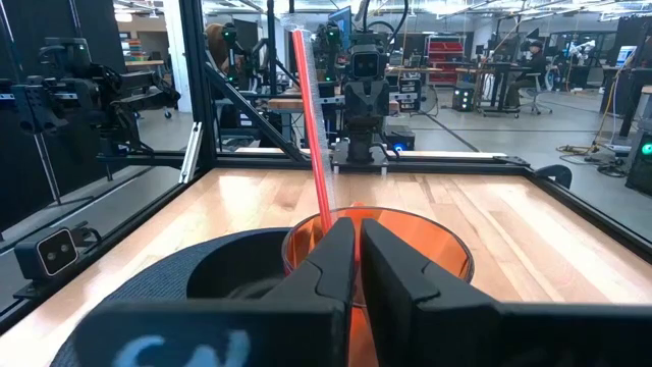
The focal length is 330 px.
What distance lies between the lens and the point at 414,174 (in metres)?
0.723

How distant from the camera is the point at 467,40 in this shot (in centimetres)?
479.4

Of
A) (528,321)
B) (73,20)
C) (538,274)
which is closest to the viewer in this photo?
(528,321)

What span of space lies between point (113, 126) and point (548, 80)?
230.20 inches

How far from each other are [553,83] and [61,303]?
19.994 feet

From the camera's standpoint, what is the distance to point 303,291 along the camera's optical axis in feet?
0.201

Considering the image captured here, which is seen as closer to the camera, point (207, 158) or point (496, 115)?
point (207, 158)

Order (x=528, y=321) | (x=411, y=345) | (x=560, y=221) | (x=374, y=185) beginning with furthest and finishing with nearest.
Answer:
(x=374, y=185), (x=560, y=221), (x=411, y=345), (x=528, y=321)

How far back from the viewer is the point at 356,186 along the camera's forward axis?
25.89 inches

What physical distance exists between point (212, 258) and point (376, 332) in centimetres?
28.8

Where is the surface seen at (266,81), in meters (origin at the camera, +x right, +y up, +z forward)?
(-0.406, 0.714, 2.266)

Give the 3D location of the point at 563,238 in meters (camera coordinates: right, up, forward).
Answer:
(0.352, -0.078, 0.486)

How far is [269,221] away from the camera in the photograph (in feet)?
1.716

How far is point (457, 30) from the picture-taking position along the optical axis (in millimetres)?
4737

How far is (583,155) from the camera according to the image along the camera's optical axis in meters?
3.667

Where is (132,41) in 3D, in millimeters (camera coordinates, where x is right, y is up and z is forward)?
(-2547, 1903, 4336)

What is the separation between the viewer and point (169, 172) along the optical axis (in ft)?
2.567

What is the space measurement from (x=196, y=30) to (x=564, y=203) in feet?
2.581

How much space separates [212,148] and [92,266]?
1.318ft

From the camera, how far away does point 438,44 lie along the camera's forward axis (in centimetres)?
474.1

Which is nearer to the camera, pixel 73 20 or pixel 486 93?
pixel 73 20

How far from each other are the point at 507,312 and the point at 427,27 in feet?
17.781

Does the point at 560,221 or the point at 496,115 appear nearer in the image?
the point at 560,221
